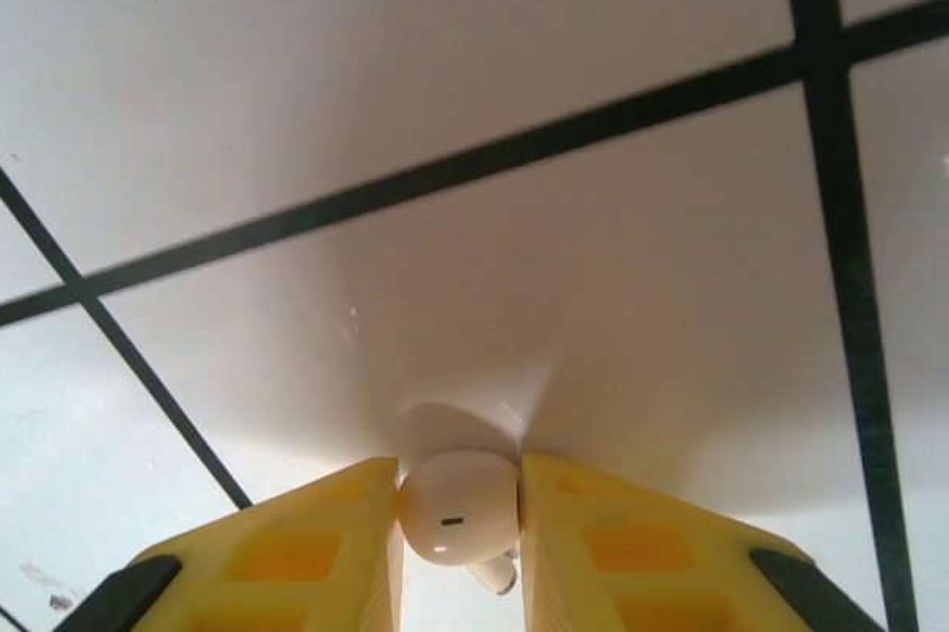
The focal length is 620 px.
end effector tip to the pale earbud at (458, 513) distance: 5 mm
